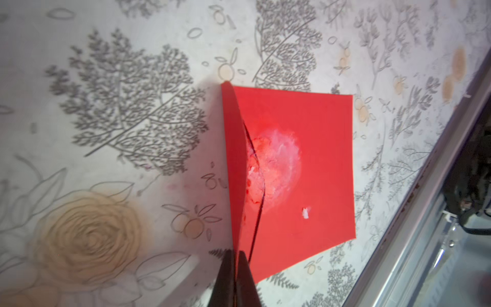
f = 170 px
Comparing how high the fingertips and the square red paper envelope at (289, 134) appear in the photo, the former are lower.
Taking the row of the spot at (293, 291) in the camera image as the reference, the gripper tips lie above it.
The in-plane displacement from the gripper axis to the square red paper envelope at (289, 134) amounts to 0.032 m right and 0.052 m up.
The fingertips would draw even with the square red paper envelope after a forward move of 0.042 m.
